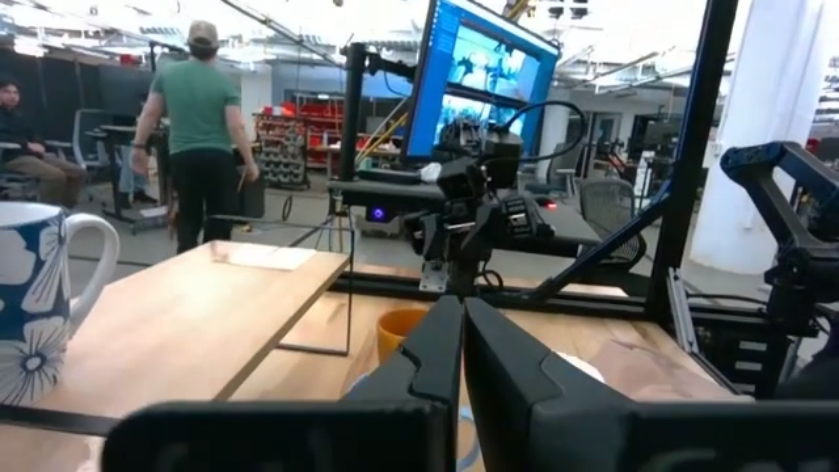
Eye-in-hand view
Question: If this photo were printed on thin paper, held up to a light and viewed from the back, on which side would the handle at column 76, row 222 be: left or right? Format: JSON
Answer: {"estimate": "right"}

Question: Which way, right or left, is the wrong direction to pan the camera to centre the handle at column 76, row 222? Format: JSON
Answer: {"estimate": "right"}

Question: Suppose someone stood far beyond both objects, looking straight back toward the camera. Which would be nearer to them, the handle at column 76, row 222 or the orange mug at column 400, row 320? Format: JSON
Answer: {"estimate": "the orange mug"}

